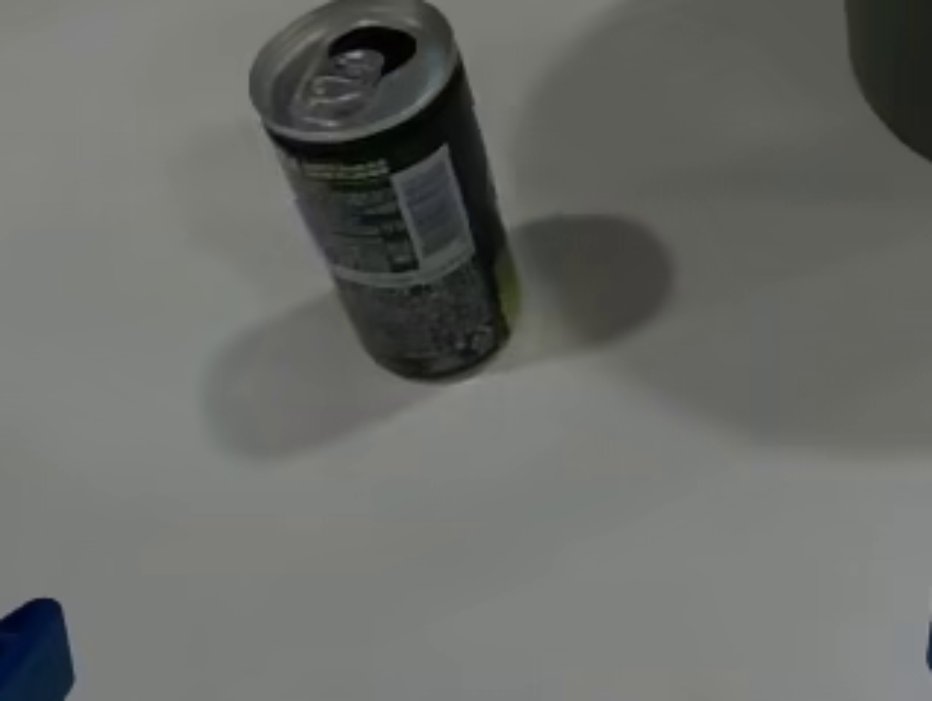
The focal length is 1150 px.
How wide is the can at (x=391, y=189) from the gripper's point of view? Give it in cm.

5.1 centimeters

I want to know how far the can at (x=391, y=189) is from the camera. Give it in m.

0.281 meters

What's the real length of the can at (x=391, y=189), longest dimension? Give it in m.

0.113 meters

